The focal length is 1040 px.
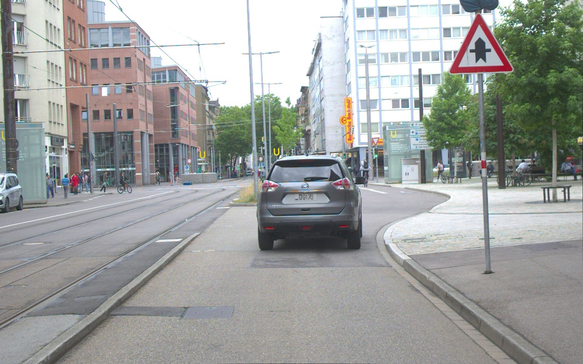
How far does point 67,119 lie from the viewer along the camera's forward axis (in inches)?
3127

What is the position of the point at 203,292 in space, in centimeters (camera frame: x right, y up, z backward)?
(-105, -138, -1264)

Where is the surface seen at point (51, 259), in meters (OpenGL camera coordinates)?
(-4.05, -1.37, -17.72)

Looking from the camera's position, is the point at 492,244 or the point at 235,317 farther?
the point at 492,244

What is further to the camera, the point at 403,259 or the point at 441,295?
the point at 403,259

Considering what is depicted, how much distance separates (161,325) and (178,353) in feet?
5.21

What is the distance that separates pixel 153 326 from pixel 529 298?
382cm

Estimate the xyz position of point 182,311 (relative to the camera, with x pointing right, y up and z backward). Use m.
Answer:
(-1.15, -1.42, -11.19)

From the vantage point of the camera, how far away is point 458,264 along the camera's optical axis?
14.5 metres

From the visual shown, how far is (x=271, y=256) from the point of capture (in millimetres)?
17558

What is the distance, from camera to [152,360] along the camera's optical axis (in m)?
8.30

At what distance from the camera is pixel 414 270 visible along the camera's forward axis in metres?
15.2

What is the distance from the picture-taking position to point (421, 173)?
7432 centimetres

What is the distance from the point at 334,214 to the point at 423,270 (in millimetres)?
3294

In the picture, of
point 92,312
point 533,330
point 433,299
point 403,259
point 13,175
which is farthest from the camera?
point 13,175

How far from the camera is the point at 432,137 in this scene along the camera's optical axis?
246 feet

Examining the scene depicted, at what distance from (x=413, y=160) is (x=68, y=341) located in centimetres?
6925

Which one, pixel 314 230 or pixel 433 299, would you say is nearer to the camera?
pixel 433 299

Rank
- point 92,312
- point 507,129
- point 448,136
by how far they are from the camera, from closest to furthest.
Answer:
point 92,312
point 507,129
point 448,136

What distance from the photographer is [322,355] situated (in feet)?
27.6

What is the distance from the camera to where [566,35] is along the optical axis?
3104 cm

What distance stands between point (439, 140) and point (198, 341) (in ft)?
220

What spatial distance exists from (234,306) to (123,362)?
335cm
